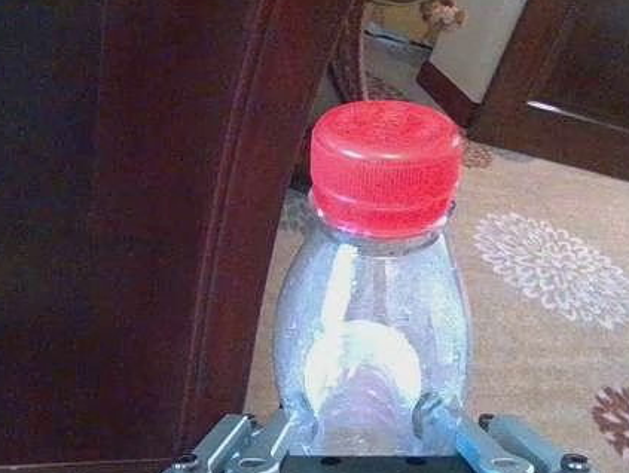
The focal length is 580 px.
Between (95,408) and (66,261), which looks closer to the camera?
(66,261)

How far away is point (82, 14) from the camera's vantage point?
1.354 feet

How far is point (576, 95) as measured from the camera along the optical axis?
1.888 meters

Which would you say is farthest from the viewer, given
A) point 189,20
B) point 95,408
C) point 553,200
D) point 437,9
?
point 553,200

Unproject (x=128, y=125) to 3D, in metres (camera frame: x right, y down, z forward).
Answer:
(-0.145, -0.086, 0.464)

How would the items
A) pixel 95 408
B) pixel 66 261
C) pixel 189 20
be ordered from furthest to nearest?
pixel 95 408
pixel 66 261
pixel 189 20

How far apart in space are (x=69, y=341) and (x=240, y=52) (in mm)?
317

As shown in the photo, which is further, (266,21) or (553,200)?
(553,200)

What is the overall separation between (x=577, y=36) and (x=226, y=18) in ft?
5.484

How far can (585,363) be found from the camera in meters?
1.105

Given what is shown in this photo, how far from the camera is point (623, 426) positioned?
98.2 cm

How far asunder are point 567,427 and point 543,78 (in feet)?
4.132

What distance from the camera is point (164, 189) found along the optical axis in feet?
1.646

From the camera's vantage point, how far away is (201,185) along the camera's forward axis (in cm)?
51.1

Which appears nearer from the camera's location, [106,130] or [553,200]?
[106,130]

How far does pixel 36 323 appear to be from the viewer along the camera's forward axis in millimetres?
537

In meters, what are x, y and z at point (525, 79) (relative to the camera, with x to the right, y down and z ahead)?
(0.670, -0.496, 1.852)

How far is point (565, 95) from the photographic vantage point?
188.5 centimetres

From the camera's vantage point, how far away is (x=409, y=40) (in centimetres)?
277.6

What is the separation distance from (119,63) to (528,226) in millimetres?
1309

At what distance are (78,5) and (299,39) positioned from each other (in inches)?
6.17

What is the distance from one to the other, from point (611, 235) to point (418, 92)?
0.944 m

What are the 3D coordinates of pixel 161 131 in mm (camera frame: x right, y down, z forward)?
(-122, -83, 474)
